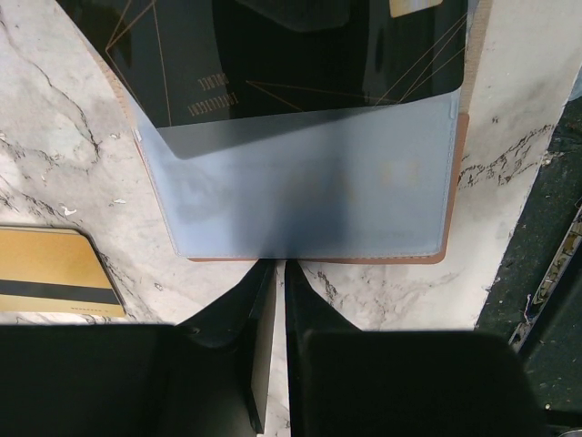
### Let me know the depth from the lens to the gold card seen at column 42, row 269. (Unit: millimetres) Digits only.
169

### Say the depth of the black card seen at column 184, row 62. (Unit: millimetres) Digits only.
91

